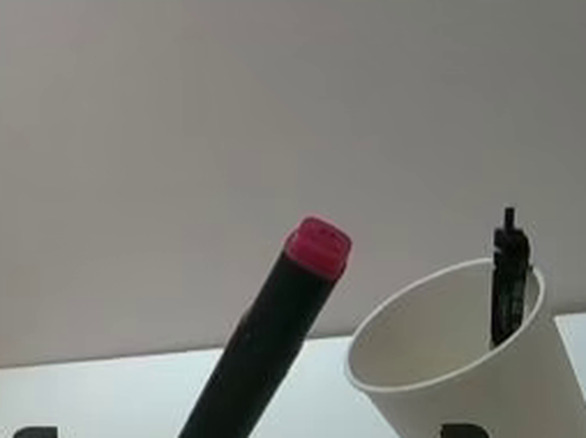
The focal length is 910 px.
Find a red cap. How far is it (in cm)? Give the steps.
Pixel: (317, 247)
Opposite edges: (291, 233), (346, 260)
Size in pixels = sqrt((346 - 291)**2 + (260 - 233)**2) = 61 px
Physical size ~ 1.3 cm
Depth = focal length * physical size / size in pixels = 910 * 1.3 / 61 = 19.4 cm
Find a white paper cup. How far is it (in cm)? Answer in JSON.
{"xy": [421, 358], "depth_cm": 40.8}
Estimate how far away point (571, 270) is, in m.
0.52
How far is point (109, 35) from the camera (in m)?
0.63
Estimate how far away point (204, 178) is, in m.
0.66
